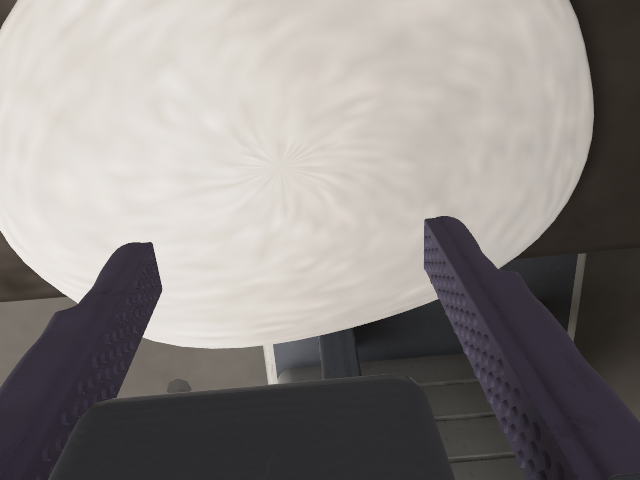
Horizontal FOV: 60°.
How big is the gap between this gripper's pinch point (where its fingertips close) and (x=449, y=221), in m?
0.048

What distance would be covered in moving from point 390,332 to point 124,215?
70.2 cm

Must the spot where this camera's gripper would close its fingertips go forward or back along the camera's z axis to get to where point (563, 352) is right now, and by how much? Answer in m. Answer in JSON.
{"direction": "back", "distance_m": 0.067}

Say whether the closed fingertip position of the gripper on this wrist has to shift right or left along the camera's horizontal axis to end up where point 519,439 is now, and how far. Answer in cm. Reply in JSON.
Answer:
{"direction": "right", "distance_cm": 4.4}

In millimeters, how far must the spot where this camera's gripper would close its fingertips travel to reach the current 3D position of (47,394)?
82

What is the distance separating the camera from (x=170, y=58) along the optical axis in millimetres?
292

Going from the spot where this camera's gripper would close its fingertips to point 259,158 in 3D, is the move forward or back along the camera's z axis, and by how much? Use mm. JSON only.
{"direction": "forward", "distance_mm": 142}

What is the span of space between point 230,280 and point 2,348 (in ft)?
3.558

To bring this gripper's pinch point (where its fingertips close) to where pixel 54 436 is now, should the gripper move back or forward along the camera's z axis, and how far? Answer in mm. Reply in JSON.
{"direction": "back", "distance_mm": 73}

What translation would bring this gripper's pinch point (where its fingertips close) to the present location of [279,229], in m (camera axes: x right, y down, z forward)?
(-0.015, -0.011, 0.159)

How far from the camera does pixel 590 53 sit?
0.313 meters

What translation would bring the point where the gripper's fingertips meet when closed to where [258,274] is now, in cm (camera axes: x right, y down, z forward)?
(-2.9, 1.7, 17.2)

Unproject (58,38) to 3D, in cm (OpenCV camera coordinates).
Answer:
(-13.8, -10.6, 29.1)

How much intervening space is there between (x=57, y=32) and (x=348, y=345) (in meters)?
0.638

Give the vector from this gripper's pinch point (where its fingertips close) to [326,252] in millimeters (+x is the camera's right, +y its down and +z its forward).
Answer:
(13, 3, 167)

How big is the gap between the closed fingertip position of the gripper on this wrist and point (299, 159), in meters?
0.151

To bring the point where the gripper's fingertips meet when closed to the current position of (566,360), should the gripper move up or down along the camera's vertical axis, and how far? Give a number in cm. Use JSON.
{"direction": "down", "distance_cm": 1.7}

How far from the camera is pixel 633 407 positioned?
1346 mm

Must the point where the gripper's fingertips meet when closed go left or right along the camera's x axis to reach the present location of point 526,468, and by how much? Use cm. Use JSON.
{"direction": "right", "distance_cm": 4.4}

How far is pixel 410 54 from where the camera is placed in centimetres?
29.2
